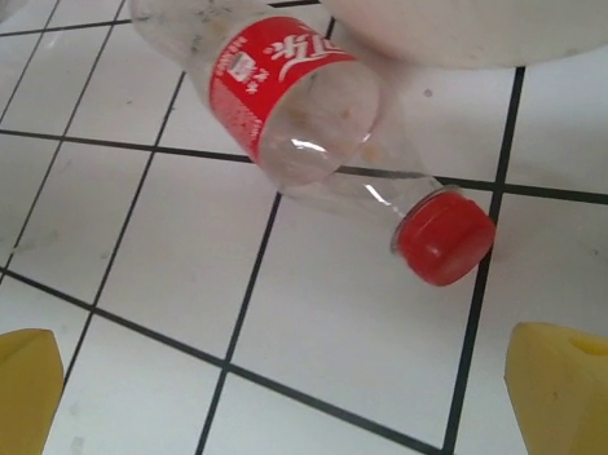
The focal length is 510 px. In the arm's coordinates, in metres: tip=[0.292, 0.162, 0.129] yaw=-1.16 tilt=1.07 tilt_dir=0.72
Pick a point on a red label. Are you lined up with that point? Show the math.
Red label: pixel (276, 51)
Where the gripper would land if lowered vertically: (446, 402)
Offset right in the picture ≈ -0.028 m
Offset up in the picture ≈ 0.127 m
Picture right, in the arm's axes = (cos(yaw), sin(yaw)) = (cos(-1.16), sin(-1.16)) = (0.399, -0.917)
Picture up, in the arm's axes = (-sin(yaw), cos(yaw)) = (0.917, 0.399)
Move = offset right × picture right + offset up × picture up = -0.028 × (0.399, -0.917) + 0.127 × (0.917, 0.399) = (0.105, 0.076) m
Target = tip + move = (0.292, 0.162) + (0.105, 0.076) = (0.397, 0.238) m
Distance to move = √(0.105² + 0.076²) = 0.130 m
Lined up (within 0.02 m)? 0.130 ≥ 0.02, so no
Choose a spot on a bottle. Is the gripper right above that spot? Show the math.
Bottle: pixel (311, 114)
Where the gripper would land if lowered vertically: (446, 402)
Offset right in the picture ≈ -0.020 m
Offset up in the picture ≈ 0.100 m
Picture right, in the arm's axes = (cos(yaw), sin(yaw)) = (cos(-1.16), sin(-1.16)) = (0.399, -0.917)
Picture up, in the arm's axes = (-sin(yaw), cos(yaw)) = (0.917, 0.399)
Move = offset right × picture right + offset up × picture up = -0.020 × (0.399, -0.917) + 0.100 × (0.917, 0.399) = (0.084, 0.058) m
Target = tip + move = (0.292, 0.162) + (0.084, 0.058) = (0.376, 0.220) m
Distance to move = √(0.084² + 0.058²) = 0.102 m
Lined up (within 0.02 m)? 0.102 ≥ 0.02, so no
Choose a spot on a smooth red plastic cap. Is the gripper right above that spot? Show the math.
Smooth red plastic cap: pixel (448, 234)
Where the gripper would land if lowered vertically: (446, 402)
Offset right in the picture ≈ 0.020 m
Offset up in the picture ≈ 0.045 m
Picture right, in the arm's axes = (cos(yaw), sin(yaw)) = (cos(-1.16), sin(-1.16)) = (0.399, -0.917)
Picture up, in the arm's axes = (-sin(yaw), cos(yaw)) = (0.917, 0.399)
Move = offset right × picture right + offset up × picture up = 0.020 × (0.399, -0.917) + 0.045 × (0.917, 0.399) = (0.049, 0.000) m
Target = tip + move = (0.292, 0.162) + (0.049, 0.000) = (0.341, 0.162) m
Distance to move = √(0.049² + 0.000²) = 0.049 m
Lined up (within 0.02 m)? 0.049 ≥ 0.02, so no
